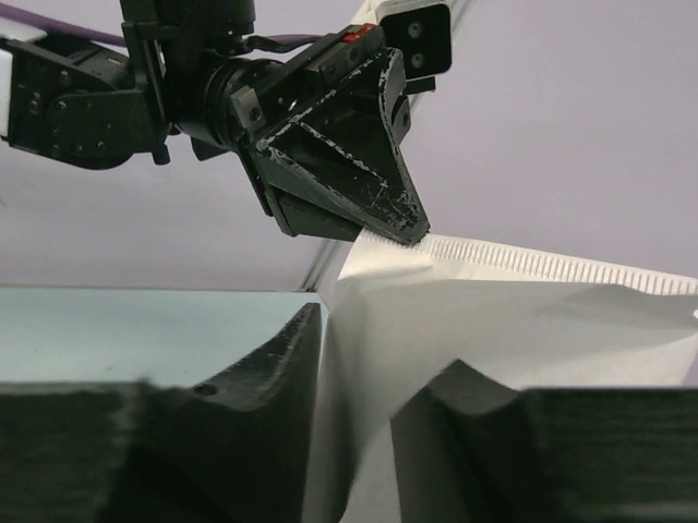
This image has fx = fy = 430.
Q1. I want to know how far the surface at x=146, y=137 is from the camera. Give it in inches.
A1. 10.0 inches

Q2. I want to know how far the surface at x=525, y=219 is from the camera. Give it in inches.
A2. 25.7 inches

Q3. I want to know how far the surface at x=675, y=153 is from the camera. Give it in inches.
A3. 20.3 inches

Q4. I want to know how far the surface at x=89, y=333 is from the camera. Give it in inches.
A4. 25.2 inches

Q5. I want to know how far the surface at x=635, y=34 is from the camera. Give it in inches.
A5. 21.8 inches

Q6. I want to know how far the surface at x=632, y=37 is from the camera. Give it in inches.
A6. 21.9 inches

